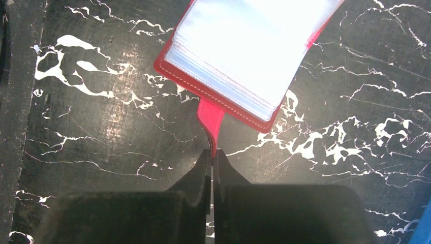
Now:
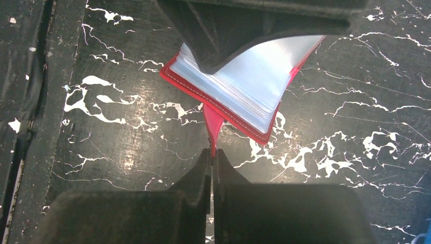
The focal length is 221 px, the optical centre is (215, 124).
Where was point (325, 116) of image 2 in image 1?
[341, 99]
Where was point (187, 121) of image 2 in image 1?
[188, 98]
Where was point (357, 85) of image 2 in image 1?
[379, 66]
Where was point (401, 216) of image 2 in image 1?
[400, 203]
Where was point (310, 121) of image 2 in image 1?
[324, 103]
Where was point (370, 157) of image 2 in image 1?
[380, 145]
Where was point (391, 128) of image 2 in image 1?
[406, 115]
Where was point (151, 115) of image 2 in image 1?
[145, 88]
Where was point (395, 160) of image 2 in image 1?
[404, 148]
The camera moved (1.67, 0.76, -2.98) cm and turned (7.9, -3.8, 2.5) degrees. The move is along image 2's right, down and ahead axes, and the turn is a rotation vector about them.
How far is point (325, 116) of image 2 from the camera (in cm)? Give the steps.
Same point in image 1: (341, 99)
Lens distortion: small
Without the rotation = (341, 99) rotated by (-7.9, 3.8, -2.5) degrees = (360, 123)
Parallax in x = 360 - 325 = 35 px
Pixels from centre = 360 - 215 = 145 px
Depth = (focal length * move right - pixels from centre * move ahead) / parallax = (221 * 1.67 - 145 * (-2.98)) / 35 = (369.07 - (-432.1)) / 35 = 801.17 / 35 = 22.9 cm
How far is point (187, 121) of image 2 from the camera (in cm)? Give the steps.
Same point in image 1: (188, 98)
Lens distortion: small
Without the rotation = (188, 98) rotated by (-7.9, 3.8, -2.5) degrees = (202, 130)
Parallax in x = 202 - 187 = 15 px
Pixels from centre = 202 - 215 = -13 px
Depth = (focal length * move right - pixels from centre * move ahead) / parallax = (221 * 1.67 - (-13) * (-2.98)) / 15 = (369.07 - 38.74) / 15 = 330.33 / 15 = 22.0 cm
